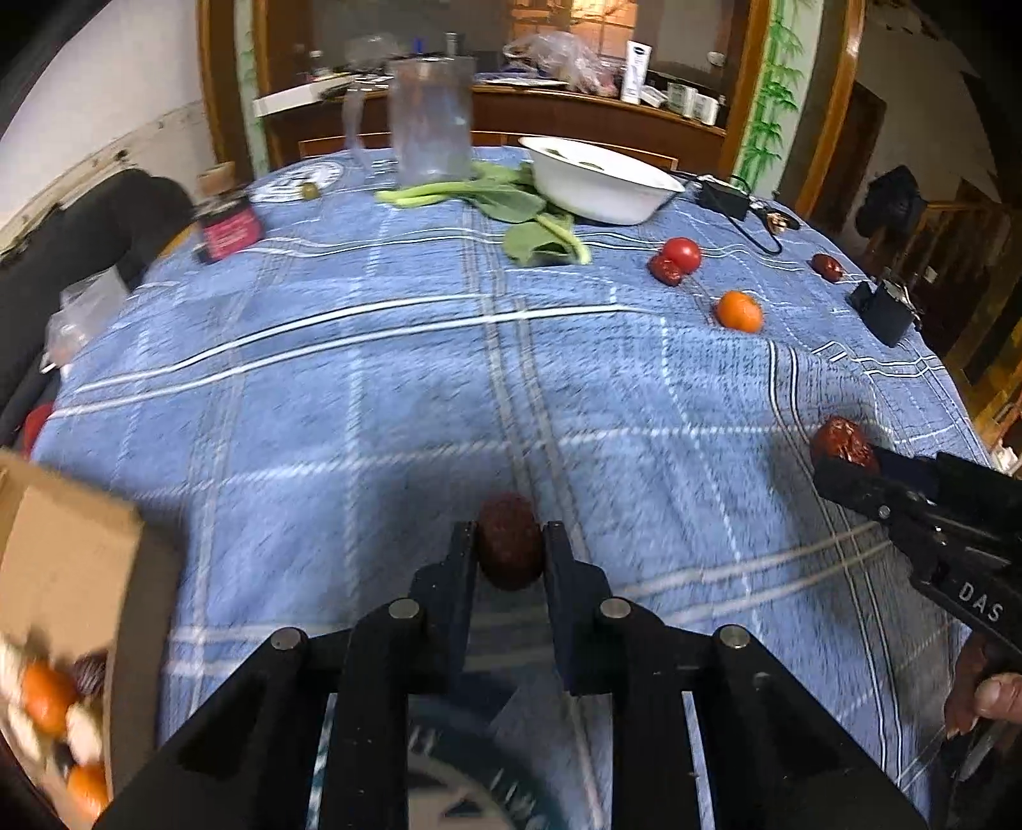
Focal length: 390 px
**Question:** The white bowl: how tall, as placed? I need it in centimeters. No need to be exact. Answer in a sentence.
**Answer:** It stands 6 cm high.

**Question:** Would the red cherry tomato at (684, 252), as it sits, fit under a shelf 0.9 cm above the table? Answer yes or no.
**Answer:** No.

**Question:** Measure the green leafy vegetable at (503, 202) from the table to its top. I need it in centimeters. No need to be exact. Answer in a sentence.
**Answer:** Its top is 2 cm up.

